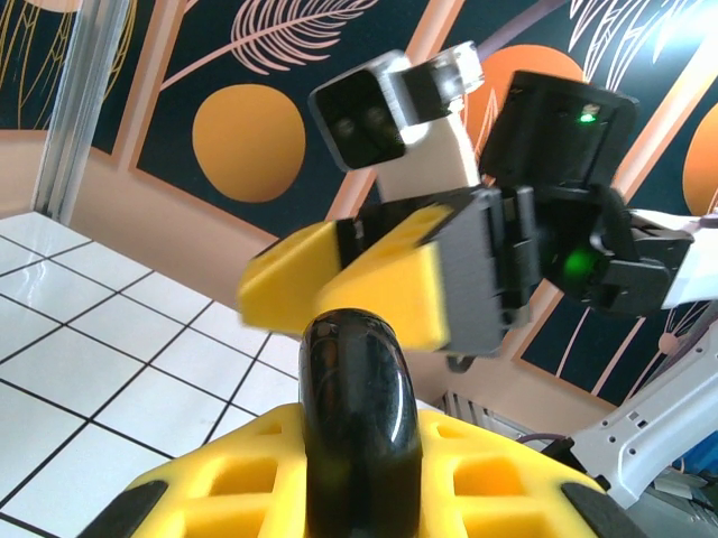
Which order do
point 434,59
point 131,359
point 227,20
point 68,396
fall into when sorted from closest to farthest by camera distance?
point 434,59 → point 68,396 → point 131,359 → point 227,20

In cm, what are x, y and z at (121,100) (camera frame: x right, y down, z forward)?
(-36.0, -26.2, 67.3)

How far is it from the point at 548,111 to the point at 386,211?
0.331ft

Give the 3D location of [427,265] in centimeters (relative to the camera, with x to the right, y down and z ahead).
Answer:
(2.2, -0.2, 13.5)

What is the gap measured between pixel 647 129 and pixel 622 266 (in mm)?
499

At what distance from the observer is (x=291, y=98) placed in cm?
65.2

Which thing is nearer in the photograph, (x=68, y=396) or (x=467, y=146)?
(x=467, y=146)

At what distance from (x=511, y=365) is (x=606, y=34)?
508 millimetres

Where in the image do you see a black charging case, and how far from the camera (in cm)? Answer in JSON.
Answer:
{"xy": [359, 426], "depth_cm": 6.9}

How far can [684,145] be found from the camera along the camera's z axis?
0.622 metres

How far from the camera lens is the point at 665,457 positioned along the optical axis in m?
0.389

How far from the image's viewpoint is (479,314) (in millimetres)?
156

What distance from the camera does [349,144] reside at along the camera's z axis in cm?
20.4

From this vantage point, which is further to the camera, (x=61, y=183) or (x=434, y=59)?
(x=61, y=183)

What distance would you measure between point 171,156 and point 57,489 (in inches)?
19.81

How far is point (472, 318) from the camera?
0.500 ft

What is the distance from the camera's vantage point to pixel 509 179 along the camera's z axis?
0.799 feet

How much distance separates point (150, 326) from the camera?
0.550 m
